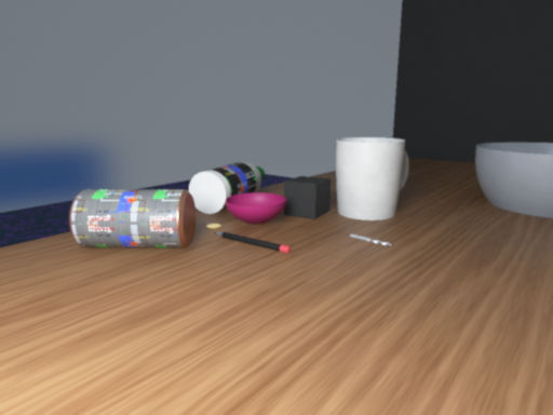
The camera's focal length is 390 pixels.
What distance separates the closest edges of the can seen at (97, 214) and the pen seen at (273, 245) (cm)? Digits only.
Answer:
3
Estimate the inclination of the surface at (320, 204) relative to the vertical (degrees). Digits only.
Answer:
0
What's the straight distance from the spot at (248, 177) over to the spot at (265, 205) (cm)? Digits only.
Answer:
9
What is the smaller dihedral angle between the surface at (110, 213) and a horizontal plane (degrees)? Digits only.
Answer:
64
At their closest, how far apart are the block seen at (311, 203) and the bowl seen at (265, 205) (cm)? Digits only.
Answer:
1
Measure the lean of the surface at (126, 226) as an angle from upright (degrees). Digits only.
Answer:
2
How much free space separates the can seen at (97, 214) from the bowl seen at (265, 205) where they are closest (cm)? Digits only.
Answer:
6
